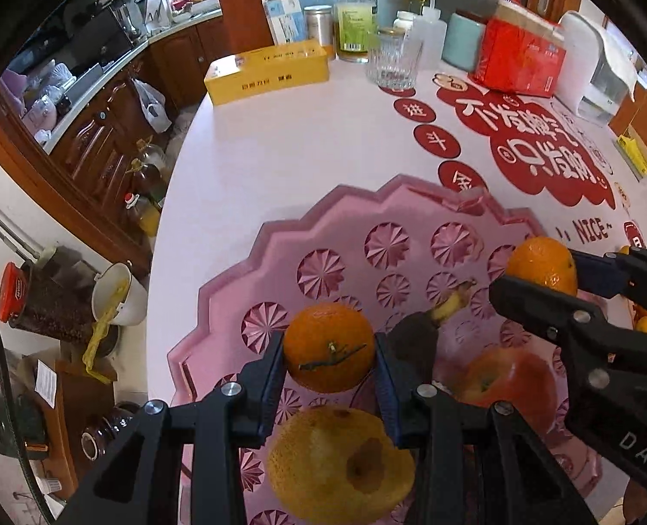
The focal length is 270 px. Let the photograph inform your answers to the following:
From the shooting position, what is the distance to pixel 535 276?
83 mm

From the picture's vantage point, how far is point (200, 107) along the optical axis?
13.05 inches

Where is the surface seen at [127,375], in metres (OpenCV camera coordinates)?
(-0.851, 0.477, 0.835)

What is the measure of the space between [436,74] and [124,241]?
3.870 ft

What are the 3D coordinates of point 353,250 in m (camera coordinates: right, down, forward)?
(0.017, -0.007, 0.152)

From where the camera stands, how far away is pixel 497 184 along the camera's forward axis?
23.1 centimetres

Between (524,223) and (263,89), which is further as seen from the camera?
(263,89)

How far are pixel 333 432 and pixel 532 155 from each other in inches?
15.42

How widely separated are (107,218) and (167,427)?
43.33 inches

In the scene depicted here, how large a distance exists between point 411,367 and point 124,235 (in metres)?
1.185

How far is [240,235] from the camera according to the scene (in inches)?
8.54

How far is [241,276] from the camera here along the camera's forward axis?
131 mm

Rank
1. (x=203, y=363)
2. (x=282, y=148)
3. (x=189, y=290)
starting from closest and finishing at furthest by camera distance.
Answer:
1. (x=203, y=363)
2. (x=189, y=290)
3. (x=282, y=148)

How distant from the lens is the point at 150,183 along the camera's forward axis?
1040 millimetres

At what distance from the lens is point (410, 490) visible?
8.7cm

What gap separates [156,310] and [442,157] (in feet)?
1.036

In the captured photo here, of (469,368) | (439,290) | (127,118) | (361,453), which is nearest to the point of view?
(361,453)

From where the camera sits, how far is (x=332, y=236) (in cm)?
14.6

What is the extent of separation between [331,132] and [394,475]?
1.000ft

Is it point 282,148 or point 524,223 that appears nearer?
point 524,223

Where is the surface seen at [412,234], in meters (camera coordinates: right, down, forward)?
(0.054, -0.017, 0.153)

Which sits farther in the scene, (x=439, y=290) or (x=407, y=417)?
(x=439, y=290)

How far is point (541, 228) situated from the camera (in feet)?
0.416
